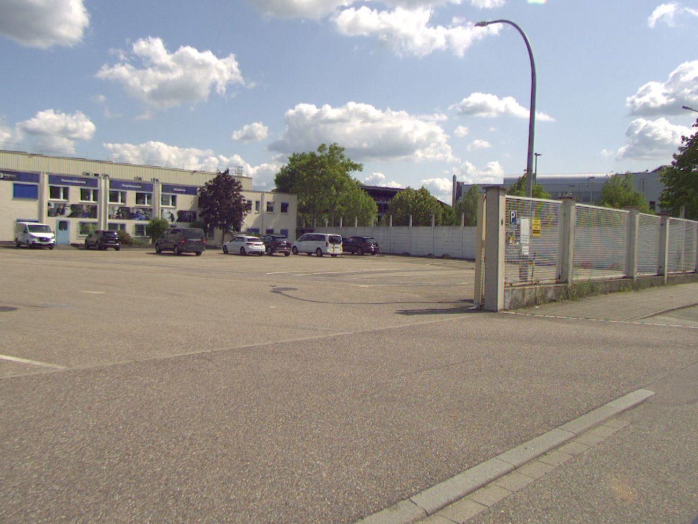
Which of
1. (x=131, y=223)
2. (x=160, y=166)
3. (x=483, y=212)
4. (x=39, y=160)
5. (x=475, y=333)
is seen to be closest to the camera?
(x=475, y=333)

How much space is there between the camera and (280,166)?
2500 inches

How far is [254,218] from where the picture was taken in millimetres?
59228

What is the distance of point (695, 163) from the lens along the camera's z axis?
43.0m

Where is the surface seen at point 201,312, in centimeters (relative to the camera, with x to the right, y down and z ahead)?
(-279, 93, 990)

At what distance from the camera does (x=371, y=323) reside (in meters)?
9.23

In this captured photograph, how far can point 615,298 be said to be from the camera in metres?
14.0

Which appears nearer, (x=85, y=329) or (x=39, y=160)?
(x=85, y=329)

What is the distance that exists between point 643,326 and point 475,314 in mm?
2952

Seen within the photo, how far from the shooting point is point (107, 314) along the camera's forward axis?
30.8ft

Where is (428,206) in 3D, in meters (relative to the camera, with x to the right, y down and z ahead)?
(9.62, -6.62, 66.75)

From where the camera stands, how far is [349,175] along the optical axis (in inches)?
2348

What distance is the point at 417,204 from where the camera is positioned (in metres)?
67.0

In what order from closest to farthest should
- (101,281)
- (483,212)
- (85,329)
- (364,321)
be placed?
(85,329) < (364,321) < (483,212) < (101,281)

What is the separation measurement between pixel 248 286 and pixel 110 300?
4.29m

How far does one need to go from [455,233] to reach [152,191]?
95.6 feet

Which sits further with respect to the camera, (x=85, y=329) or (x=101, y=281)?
(x=101, y=281)

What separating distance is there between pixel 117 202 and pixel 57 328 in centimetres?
4533

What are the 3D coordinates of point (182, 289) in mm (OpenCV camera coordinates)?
(-4366, 699, 13634)

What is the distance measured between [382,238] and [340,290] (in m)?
38.4

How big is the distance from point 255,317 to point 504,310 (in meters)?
5.22

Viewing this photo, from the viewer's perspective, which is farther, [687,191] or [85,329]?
[687,191]

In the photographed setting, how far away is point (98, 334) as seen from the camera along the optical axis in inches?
283
